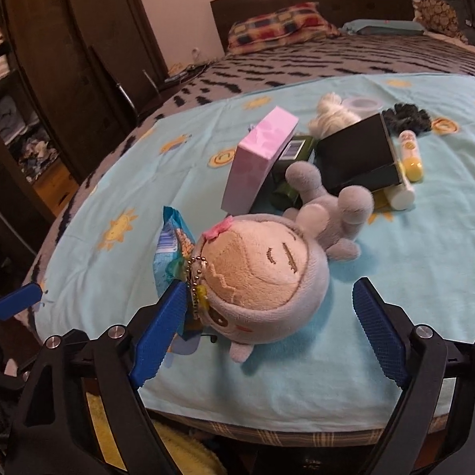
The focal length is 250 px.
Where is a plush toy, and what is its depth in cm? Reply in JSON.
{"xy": [263, 277], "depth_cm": 10.8}
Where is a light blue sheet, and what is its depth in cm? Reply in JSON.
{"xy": [460, 259], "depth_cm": 12.7}
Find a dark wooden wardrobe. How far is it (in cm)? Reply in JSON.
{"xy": [85, 60], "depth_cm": 89.7}
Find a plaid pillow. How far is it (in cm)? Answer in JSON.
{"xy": [283, 24], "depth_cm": 111.9}
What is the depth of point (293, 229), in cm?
13.2
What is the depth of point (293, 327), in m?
0.11
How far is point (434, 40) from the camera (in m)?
0.88
